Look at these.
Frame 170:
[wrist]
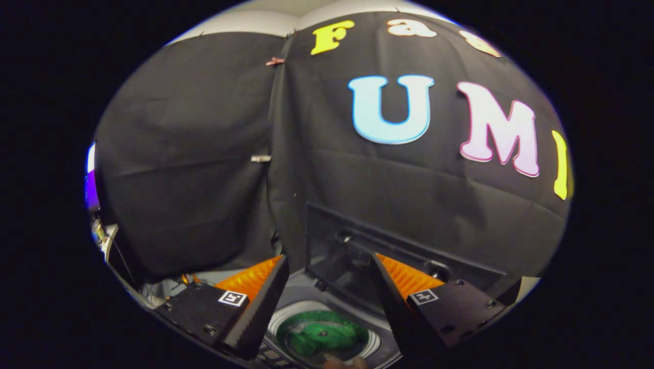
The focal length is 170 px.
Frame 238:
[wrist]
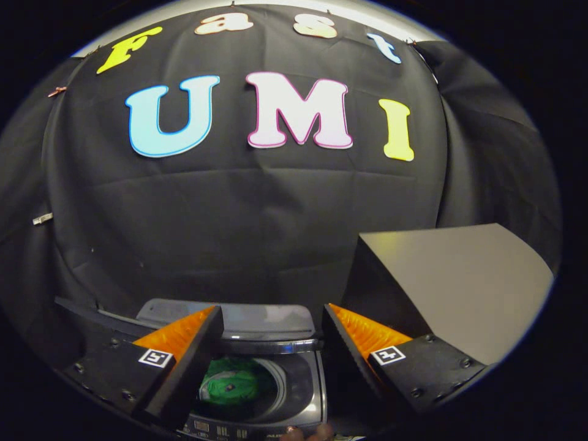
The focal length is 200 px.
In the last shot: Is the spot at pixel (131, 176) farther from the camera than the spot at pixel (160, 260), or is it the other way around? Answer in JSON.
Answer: {"value": "spot at pixel (160, 260)"}
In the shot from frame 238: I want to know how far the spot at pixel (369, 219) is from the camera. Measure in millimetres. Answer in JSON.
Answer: {"value_mm": 709}
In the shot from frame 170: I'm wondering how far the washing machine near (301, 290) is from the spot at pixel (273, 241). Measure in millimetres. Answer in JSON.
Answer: {"value_mm": 936}
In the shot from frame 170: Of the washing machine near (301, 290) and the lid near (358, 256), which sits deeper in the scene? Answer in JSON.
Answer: {"value": "washing machine"}
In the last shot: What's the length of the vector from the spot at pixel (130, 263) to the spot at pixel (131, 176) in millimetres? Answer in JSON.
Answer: {"value_mm": 365}
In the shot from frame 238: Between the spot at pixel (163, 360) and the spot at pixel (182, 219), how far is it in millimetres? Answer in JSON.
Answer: {"value_mm": 585}
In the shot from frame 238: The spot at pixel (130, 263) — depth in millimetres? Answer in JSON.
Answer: {"value_mm": 542}
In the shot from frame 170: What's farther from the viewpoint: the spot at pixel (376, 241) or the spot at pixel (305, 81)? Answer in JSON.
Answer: {"value": "spot at pixel (305, 81)"}
